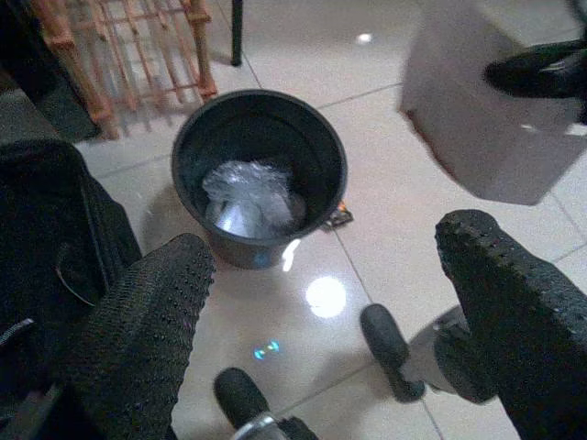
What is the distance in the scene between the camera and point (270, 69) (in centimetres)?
86.9

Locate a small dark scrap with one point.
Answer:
(338,217)

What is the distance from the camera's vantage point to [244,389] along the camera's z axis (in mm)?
636

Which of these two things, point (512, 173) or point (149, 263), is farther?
point (512, 173)

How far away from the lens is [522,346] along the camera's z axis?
0.069 meters

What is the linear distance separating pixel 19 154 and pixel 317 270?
1.684ft

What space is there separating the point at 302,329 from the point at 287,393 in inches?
4.43

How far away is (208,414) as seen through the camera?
630mm

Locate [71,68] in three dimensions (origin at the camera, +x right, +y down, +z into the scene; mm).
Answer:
(-351, -236, 573)

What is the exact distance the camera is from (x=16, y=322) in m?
0.461

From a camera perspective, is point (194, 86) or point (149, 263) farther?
point (194, 86)

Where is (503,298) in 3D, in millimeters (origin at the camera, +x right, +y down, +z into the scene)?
(41, 15, 73)

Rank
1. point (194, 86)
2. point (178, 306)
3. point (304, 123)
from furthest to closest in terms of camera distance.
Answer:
point (194, 86)
point (304, 123)
point (178, 306)

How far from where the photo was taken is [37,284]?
1.591 ft

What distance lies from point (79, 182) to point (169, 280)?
501 millimetres

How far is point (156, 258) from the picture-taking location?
82 mm

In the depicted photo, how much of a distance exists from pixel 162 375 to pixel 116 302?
17 millimetres

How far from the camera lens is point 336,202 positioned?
51.9cm
